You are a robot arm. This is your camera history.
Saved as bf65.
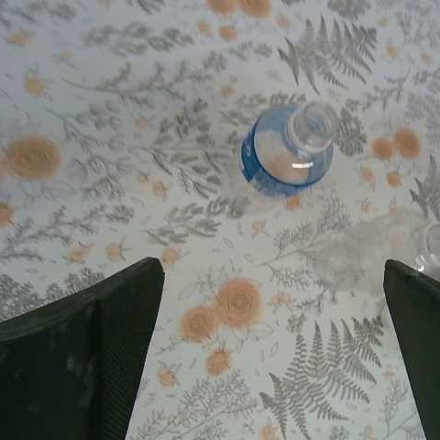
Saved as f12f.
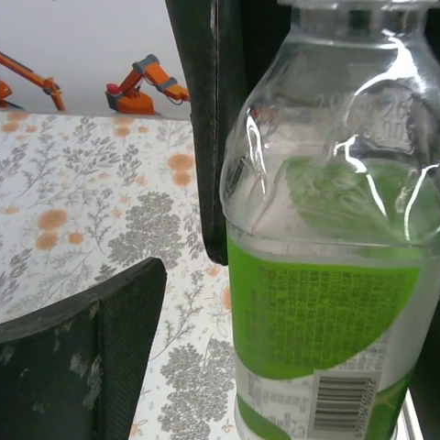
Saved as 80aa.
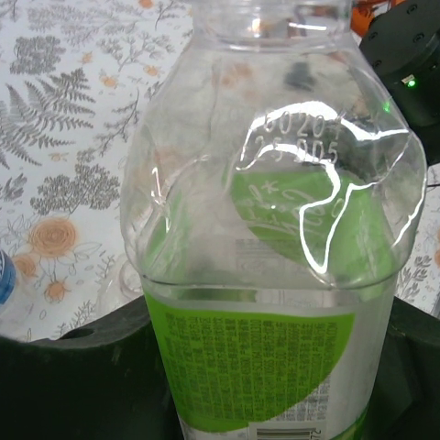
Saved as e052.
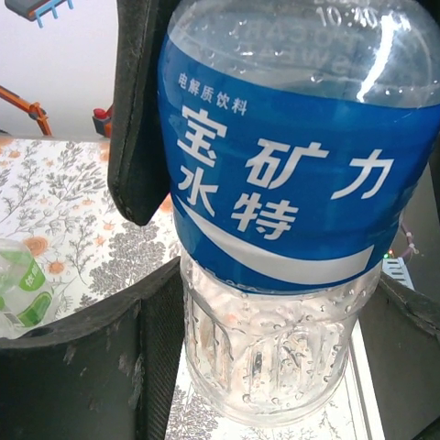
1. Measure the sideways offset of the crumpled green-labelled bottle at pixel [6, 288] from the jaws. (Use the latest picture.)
left 10.5 inches
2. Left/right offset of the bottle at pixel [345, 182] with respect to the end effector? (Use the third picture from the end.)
right 0.6 inches
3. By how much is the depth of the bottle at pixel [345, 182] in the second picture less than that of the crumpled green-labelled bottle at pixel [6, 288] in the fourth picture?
11.4 inches
